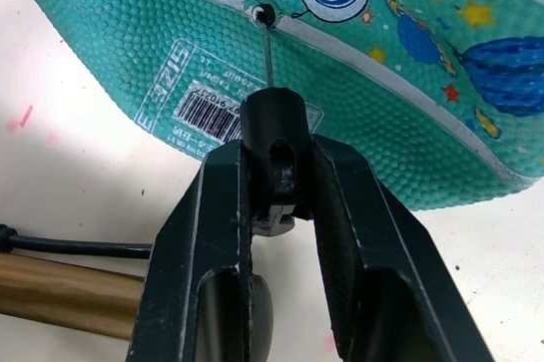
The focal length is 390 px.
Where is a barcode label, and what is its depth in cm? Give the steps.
Position in the image: (204, 109)
Opposite edges: (203, 132), (222, 94)
Apparent span = √((222 − 203)² + (132 − 94)²) = 42 px
Actual span ≈ 1.4 cm
Depth = focal length × actual span ÷ apparent span = 390 × 1.4 ÷ 42 = 13.0 cm
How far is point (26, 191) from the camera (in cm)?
24.0
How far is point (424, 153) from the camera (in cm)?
10.6
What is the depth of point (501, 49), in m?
0.068
